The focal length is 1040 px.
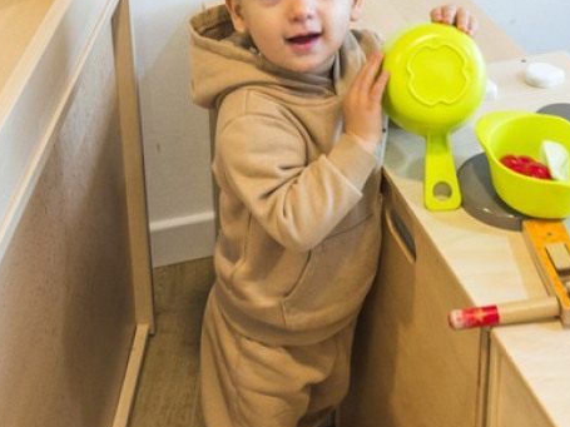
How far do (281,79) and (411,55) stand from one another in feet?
0.45

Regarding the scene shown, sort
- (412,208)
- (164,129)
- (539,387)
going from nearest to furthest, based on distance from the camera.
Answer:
1. (539,387)
2. (412,208)
3. (164,129)

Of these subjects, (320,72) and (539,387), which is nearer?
(539,387)

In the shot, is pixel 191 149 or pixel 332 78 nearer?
pixel 332 78

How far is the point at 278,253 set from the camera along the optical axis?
3.63 ft

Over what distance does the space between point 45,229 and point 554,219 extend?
0.53 metres

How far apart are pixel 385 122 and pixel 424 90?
0.07m

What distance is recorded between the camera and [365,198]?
108 cm

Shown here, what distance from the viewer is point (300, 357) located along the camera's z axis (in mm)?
1195

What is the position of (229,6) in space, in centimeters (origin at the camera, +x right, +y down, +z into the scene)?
(-6, -21, 108)

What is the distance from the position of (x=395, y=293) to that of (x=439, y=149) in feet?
0.61

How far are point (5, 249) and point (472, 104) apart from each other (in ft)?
1.47

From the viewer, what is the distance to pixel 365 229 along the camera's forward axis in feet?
3.60

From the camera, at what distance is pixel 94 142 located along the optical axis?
1360mm

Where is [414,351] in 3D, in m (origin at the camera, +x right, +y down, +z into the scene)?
(0.14, 0.15, 1.10)

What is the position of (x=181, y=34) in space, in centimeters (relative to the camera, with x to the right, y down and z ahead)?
(-16, -29, 168)

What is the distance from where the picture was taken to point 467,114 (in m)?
1.01

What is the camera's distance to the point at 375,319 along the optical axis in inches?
47.8

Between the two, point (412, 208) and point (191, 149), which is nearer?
point (412, 208)

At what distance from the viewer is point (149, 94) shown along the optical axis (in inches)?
67.9

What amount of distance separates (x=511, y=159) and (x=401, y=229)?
0.14m

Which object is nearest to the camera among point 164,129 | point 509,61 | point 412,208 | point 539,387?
point 539,387

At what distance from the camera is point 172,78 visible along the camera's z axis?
5.62 ft
